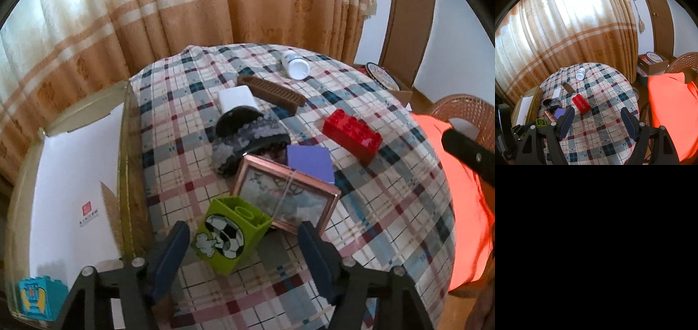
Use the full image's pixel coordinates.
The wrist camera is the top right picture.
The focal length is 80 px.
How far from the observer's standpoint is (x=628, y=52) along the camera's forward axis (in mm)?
663

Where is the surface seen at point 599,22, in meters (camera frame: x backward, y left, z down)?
(-0.496, -0.017, -0.559)

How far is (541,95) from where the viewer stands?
32.6 cm

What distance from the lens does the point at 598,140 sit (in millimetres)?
134

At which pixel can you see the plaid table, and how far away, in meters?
[608,124], 0.154 meters

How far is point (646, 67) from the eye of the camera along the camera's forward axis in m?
0.70

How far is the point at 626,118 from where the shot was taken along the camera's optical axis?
8.6cm

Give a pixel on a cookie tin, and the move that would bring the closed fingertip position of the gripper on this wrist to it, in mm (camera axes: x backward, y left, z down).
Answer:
(653, 58), offset (-580, -679, -384)

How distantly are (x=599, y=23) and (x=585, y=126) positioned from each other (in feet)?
2.36

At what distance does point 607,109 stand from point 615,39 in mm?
661

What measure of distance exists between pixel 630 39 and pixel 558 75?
0.69 m

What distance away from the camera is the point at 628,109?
0.537ft

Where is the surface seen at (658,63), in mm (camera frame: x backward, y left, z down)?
(-616, -656, -260)

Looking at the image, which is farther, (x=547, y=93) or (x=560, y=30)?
(x=560, y=30)

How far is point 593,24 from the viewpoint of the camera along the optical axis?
487 millimetres

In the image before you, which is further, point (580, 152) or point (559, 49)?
point (559, 49)

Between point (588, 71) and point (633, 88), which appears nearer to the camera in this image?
point (588, 71)

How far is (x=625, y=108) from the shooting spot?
0.10m

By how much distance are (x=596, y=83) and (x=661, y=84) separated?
323 millimetres

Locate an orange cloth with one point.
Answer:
(672, 114)

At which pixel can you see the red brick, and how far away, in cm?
(581, 103), 20.7 cm
